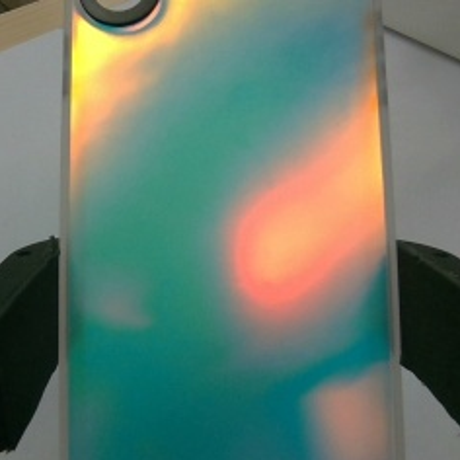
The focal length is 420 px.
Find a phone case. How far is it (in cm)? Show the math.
Location: (229, 365)
Edges: (67, 233), (388, 233)
Size in the image = 388 − 67 = 321 px
Actual size ≈ 6.2 cm
Depth = focal length × actual size / size in the image = 420 × 6.2 / 321 = 8.1 cm
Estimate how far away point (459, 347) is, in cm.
7.3
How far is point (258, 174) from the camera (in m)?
0.080
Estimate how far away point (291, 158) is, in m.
0.081
